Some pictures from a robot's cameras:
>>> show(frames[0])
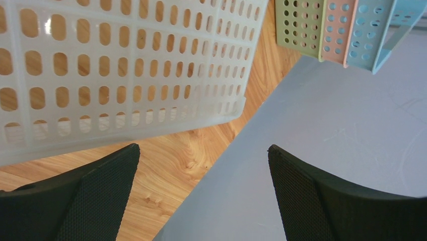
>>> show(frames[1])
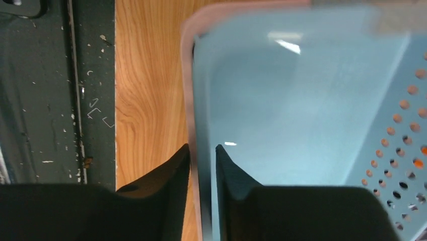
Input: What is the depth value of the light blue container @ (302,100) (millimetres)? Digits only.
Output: 219
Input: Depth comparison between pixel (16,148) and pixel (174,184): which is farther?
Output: pixel (16,148)
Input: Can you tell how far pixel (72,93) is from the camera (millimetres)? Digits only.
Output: 197
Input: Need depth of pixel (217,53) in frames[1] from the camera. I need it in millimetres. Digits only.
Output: 183
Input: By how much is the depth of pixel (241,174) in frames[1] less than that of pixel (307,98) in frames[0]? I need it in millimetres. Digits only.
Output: 386
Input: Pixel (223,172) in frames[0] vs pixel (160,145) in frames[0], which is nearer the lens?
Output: pixel (160,145) in frames[0]
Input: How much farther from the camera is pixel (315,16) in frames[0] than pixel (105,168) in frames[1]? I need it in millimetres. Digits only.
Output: 48
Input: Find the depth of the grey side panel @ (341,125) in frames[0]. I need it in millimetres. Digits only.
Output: 414
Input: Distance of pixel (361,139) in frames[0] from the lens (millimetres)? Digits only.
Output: 388
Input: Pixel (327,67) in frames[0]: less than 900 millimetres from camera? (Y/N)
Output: Y.
